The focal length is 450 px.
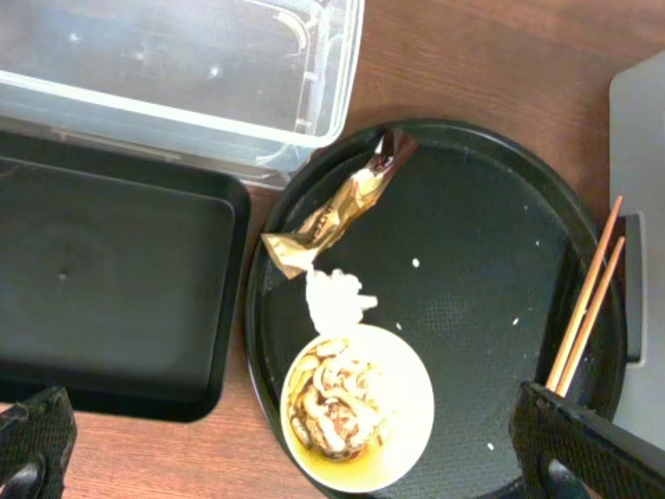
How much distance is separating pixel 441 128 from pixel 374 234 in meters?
0.12

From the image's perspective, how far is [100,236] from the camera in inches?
13.66

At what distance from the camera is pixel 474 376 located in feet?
1.37

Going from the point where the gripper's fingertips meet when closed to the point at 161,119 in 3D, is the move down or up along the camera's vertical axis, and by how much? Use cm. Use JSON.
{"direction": "up", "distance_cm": 12.0}

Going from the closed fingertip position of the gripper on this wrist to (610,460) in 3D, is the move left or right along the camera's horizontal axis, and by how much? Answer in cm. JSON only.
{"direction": "right", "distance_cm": 5.0}

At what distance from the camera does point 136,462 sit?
0.33 m

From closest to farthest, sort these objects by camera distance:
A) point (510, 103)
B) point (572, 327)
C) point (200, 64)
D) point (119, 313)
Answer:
1. point (119, 313)
2. point (200, 64)
3. point (572, 327)
4. point (510, 103)

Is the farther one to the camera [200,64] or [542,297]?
[542,297]

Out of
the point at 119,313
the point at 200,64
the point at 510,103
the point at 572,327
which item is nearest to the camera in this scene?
the point at 119,313

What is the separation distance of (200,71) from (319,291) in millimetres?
222

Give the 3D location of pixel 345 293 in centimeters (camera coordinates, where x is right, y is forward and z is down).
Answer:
(1.0, 36.5, 3.5)

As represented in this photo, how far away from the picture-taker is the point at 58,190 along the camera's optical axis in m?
0.34

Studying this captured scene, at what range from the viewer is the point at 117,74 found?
1.217ft

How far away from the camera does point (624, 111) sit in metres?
0.51

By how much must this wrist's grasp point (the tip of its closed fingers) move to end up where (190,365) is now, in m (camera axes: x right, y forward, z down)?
(-0.105, 0.257, 0.059)

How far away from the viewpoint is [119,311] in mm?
343

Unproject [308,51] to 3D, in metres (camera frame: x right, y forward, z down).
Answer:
(-0.023, 0.422, -0.186)

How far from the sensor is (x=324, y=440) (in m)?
0.36

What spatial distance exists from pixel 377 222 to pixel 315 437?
192 mm

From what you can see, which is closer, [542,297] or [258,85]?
[258,85]

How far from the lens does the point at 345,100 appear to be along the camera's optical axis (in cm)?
31.0

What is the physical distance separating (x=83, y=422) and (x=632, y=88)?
61.5 cm

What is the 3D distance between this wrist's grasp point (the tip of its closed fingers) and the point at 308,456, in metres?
0.28

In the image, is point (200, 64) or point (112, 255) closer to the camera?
point (112, 255)

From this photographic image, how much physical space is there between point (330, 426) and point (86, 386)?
19.1 centimetres

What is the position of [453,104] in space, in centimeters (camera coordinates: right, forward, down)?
(12.2, 46.9, -14.7)

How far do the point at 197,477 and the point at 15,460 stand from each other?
30.8 cm
